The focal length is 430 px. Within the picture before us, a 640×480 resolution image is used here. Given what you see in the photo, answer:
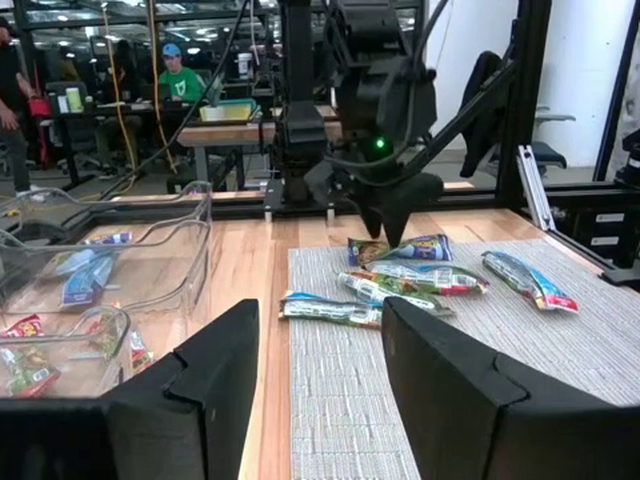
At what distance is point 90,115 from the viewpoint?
3305 millimetres

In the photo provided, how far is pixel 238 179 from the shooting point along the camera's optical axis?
246.7cm

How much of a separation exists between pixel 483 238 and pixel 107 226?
61.7 cm

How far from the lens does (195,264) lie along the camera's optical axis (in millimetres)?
535

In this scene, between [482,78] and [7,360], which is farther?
[482,78]

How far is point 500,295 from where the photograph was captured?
1.608ft

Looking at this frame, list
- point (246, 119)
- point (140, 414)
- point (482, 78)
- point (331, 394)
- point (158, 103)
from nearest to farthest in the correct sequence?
point (140, 414) < point (331, 394) < point (246, 119) < point (482, 78) < point (158, 103)

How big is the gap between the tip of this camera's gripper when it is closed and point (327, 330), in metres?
0.332

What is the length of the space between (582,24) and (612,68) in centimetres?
37.7

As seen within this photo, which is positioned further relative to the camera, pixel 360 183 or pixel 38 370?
pixel 360 183

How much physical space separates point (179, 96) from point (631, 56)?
9.218 feet

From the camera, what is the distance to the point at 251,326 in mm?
89

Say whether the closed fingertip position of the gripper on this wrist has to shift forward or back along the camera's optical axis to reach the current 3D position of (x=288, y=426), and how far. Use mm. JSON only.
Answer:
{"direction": "forward", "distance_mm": 211}

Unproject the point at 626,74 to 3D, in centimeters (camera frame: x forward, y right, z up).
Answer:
(263.4, 176.2, 96.0)

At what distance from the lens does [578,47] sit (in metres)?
3.157

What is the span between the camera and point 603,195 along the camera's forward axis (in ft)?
2.521

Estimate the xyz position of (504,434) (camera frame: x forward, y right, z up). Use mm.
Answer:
(58, 24, -26)

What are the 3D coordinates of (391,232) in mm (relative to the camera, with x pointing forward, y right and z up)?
(530, 85, 9)

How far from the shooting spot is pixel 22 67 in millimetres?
3256

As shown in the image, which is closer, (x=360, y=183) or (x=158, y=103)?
(x=360, y=183)

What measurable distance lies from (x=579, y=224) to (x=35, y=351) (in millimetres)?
829

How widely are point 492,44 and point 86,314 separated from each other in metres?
3.806

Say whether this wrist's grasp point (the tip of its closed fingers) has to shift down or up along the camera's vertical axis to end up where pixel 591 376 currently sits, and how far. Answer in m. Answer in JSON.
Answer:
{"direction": "down", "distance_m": 0.092}

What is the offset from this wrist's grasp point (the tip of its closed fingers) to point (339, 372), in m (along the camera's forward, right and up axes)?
(0.267, 0.015, -0.095)

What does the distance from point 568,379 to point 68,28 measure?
409.7 centimetres

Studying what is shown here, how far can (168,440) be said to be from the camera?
0.150ft

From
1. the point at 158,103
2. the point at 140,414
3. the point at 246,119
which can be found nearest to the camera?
the point at 140,414
